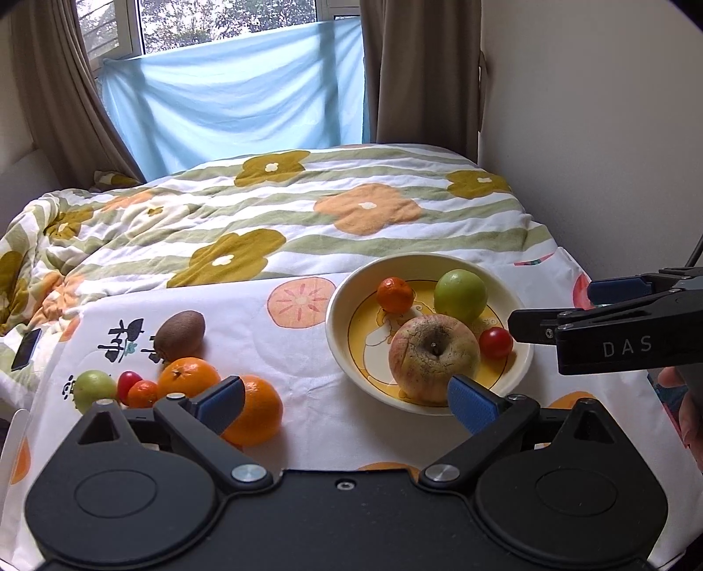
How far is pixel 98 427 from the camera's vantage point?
0.237 feet

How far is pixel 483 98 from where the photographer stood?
112.1cm

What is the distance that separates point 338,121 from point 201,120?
0.669 metres

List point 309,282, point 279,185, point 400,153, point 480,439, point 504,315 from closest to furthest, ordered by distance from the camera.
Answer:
point 480,439, point 504,315, point 309,282, point 279,185, point 400,153

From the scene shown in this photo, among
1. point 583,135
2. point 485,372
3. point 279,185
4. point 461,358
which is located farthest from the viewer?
point 279,185

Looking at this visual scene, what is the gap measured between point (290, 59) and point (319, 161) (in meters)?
0.617

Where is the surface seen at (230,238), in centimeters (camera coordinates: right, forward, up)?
(-29.6, 79.5, 17.0)

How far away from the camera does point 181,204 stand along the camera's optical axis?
970mm

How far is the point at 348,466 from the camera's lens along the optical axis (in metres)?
0.234

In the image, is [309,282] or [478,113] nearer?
[309,282]

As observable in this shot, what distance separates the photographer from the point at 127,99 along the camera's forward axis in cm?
109.9

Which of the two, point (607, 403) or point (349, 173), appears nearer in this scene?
point (607, 403)

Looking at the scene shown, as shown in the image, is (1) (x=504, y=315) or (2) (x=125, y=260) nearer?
(1) (x=504, y=315)

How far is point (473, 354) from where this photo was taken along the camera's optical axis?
0.751 feet

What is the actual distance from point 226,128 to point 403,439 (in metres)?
1.573

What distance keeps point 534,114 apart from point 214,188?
1159mm

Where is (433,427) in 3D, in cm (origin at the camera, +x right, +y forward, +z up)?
(7.2, 25.2, -10.2)

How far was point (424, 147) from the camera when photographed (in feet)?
3.987

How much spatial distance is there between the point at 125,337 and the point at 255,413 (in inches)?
9.33

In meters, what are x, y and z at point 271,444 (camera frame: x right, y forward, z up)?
(-0.062, 0.249, -0.115)

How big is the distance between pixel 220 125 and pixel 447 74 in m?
1.073

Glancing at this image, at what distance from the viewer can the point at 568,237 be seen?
0.853 m

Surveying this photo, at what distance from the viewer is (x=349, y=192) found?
93.2 cm
